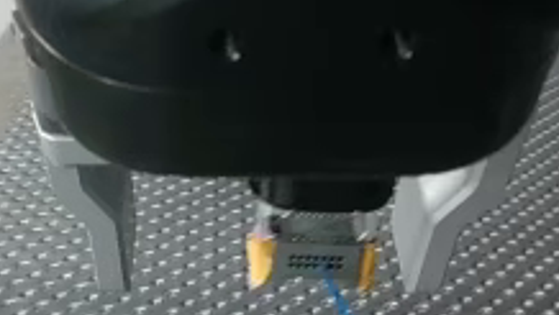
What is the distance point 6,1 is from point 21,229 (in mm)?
917

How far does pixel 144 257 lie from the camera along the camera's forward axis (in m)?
0.51

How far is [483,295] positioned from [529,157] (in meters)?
0.23

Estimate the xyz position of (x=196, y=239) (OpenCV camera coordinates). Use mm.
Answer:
(-58, 57, 540)

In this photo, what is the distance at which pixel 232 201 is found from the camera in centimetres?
59.2

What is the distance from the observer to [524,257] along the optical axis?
56.5 centimetres

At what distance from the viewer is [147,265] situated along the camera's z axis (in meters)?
0.51

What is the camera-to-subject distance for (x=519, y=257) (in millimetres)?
565

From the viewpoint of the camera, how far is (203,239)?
0.54 metres

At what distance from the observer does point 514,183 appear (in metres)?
0.67

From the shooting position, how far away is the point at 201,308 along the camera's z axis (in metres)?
0.47

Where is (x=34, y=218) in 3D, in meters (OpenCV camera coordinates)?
(-0.174, 0.043, 0.541)

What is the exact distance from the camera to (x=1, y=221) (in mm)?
532

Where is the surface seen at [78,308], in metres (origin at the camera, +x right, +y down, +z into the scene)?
(-0.122, 0.092, 0.461)
